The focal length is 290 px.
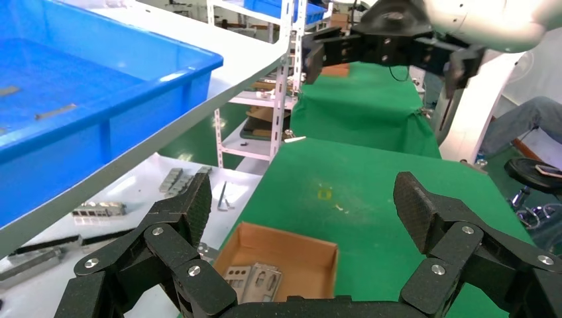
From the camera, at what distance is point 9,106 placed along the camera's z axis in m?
0.293

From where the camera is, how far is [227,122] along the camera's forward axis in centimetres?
260.5

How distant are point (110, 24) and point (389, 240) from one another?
610 millimetres

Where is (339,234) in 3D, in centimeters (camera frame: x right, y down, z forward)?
(11.9, 14.8, 59.0)

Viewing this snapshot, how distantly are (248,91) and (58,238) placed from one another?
4.101ft

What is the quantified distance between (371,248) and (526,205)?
7.085ft

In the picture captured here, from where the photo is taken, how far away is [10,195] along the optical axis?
0.600 feet

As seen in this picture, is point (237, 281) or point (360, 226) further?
point (360, 226)

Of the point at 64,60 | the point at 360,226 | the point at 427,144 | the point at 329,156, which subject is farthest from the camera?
the point at 427,144

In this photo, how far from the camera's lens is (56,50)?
434 mm

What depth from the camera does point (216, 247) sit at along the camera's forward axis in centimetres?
67.6

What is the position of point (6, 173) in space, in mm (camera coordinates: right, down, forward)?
(-168, 7, 175)

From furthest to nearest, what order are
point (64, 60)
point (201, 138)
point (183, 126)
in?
point (201, 138), point (64, 60), point (183, 126)

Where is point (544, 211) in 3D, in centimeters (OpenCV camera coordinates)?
(171.0, 32.0, 186.0)

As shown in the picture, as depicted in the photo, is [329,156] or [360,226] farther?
[329,156]

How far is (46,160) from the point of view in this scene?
0.648 feet

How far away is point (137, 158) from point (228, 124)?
2.330 metres

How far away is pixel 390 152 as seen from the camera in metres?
0.908

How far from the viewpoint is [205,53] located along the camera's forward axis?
15.73 inches

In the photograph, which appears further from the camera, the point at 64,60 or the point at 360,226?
the point at 360,226

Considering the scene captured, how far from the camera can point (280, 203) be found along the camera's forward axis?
66.5 cm

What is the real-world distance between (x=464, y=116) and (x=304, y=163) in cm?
140.5

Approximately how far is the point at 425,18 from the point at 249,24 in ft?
21.598
